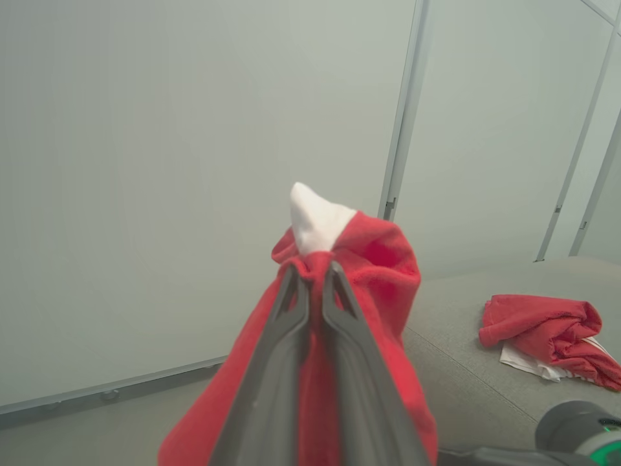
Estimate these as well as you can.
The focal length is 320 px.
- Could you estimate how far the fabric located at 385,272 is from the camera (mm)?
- About 115 millimeters.
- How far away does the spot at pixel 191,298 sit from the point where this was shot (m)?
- About 0.738 meters.
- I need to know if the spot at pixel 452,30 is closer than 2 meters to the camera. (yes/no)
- Yes.
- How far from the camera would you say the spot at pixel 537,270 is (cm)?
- About 86.9 centimeters.
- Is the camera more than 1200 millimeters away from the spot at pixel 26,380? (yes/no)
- No.
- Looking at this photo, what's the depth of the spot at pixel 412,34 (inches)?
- About 31.7 inches.
